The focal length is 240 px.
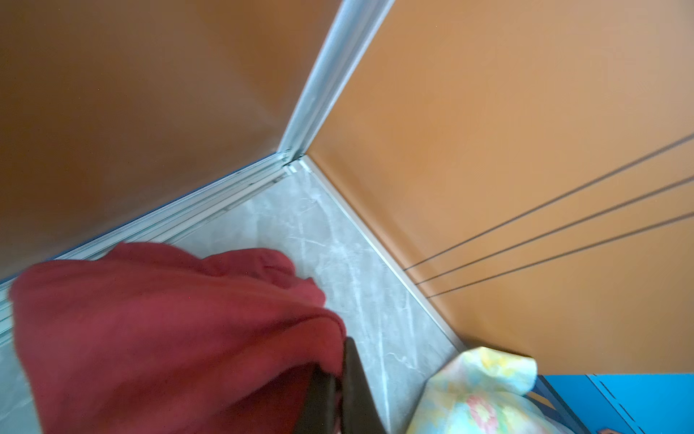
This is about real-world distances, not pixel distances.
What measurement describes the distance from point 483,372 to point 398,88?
0.490 meters

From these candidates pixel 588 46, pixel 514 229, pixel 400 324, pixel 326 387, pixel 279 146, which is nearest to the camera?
pixel 326 387

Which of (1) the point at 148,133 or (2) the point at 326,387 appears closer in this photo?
(2) the point at 326,387

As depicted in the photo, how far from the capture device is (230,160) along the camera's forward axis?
16.09 inches

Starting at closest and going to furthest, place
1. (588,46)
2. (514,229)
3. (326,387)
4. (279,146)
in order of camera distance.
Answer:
(326,387), (588,46), (514,229), (279,146)

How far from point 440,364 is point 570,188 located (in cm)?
33.1

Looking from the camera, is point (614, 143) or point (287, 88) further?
point (287, 88)

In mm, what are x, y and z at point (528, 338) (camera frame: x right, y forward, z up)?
(335, 429, -207)

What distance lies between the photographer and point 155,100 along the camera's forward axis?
231 millimetres

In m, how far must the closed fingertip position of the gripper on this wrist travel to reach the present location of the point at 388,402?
0.349

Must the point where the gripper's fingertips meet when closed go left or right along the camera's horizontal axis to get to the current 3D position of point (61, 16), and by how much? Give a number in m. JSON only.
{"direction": "left", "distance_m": 0.167}

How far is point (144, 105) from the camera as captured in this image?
226 mm

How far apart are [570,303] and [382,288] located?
0.917 feet

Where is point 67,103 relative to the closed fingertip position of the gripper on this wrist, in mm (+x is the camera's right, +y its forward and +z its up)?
(-202, 86, 127)

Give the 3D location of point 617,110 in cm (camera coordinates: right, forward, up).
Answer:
(28.7, 25.1, 10.0)

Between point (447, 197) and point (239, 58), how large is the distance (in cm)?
34.2

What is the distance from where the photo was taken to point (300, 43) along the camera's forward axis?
0.317 metres

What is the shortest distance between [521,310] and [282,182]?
46.3cm

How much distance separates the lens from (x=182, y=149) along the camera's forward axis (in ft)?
1.004

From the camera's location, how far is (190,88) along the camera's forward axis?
24.9 cm

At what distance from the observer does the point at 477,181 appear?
36.0cm

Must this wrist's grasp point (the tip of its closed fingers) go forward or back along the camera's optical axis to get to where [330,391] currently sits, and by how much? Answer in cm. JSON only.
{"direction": "back", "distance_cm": 2.6}

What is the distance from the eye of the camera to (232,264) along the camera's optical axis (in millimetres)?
316

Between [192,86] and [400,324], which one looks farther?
[400,324]

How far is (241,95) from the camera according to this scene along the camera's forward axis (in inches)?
12.24

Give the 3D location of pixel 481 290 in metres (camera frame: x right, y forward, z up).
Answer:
(0.257, 0.440, -0.130)

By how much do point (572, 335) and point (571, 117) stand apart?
0.320 metres
